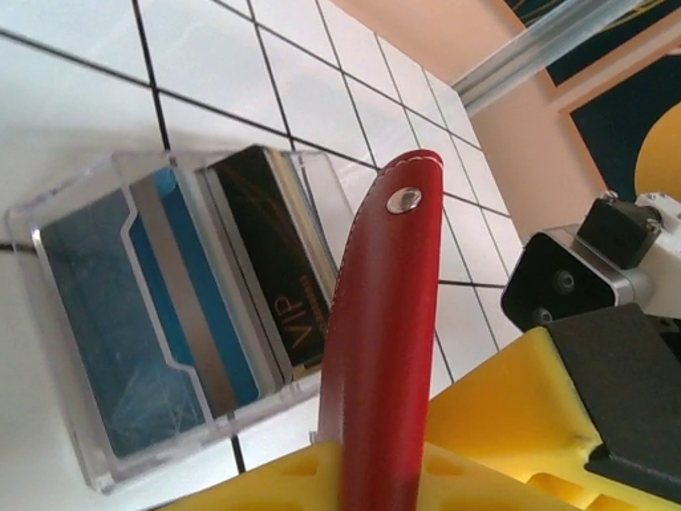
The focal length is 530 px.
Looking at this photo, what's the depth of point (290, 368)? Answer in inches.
It's 7.2 in away.

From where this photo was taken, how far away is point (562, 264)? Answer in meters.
Its depth is about 0.184 m.

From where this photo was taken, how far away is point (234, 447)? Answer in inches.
About 8.6 in from the camera.

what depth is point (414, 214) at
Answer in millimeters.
Estimated at 94 mm.

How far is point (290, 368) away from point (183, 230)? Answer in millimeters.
Around 59 mm.

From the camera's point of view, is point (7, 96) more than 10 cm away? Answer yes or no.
Yes.

